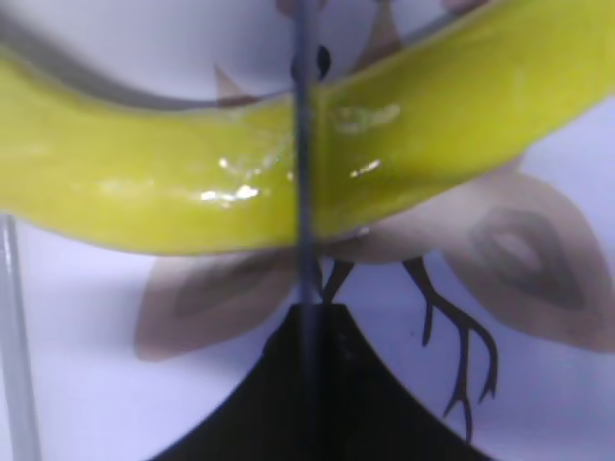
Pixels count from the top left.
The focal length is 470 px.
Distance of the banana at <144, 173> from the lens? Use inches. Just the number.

4

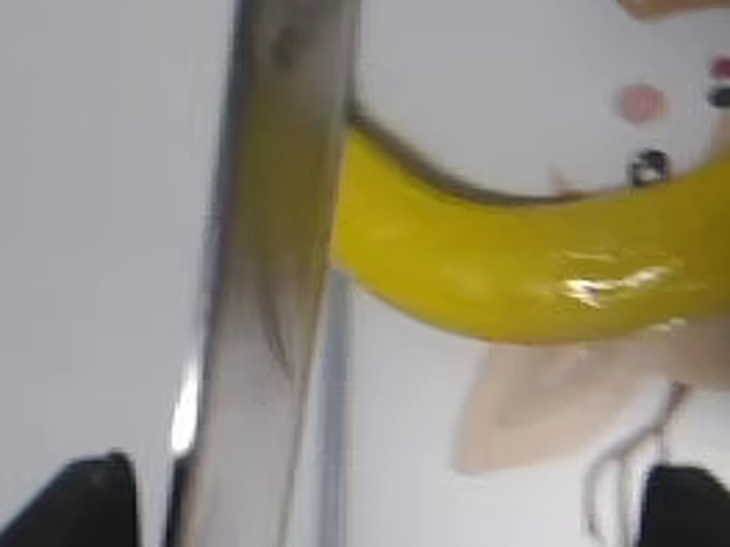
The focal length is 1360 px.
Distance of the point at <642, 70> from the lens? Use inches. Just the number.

14

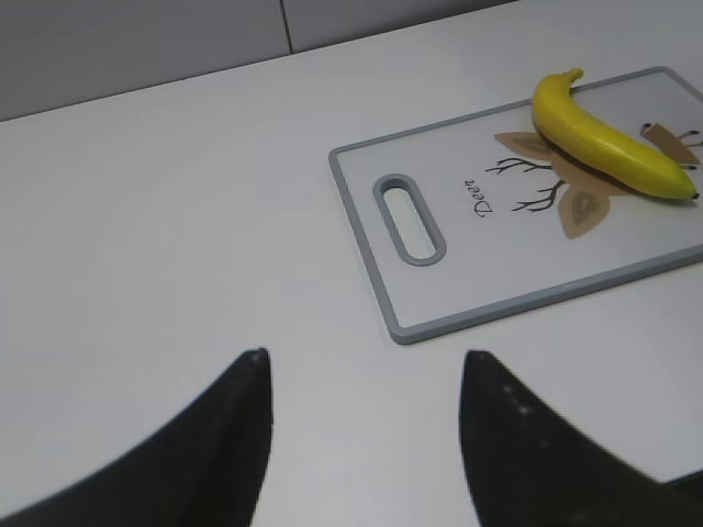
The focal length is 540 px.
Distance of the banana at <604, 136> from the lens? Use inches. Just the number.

18

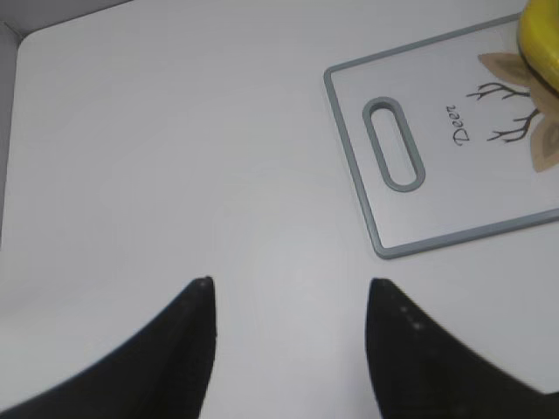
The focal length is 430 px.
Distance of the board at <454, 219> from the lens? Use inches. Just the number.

15

